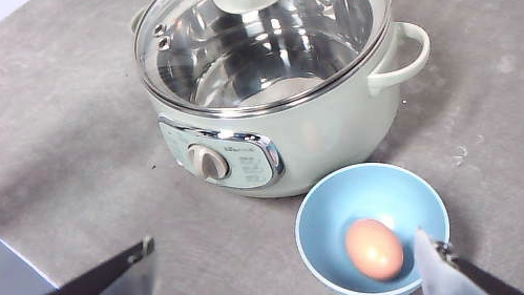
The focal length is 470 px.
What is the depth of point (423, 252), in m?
0.129
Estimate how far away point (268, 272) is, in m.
0.425
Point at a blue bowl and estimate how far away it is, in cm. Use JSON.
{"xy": [325, 213], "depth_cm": 41.3}
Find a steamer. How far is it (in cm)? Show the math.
Location: (314, 133)
Edges: (159, 125), (391, 3)
Span in the image = √((391 - 159)² + (125 - 3)²) = 262 px
True span ≈ 22.9 cm
Depth = focal length · true span / span in the image = 470 · 22.9 / 262 = 41.1 cm
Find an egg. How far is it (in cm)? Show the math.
Location: (374, 249)
Edges: (350, 226), (398, 274)
Span in the image = √((398 - 350)² + (274 - 226)²) = 68 px
True span ≈ 5.4 cm
Depth = focal length · true span / span in the image = 470 · 5.4 / 68 = 37.3 cm
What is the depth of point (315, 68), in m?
0.539
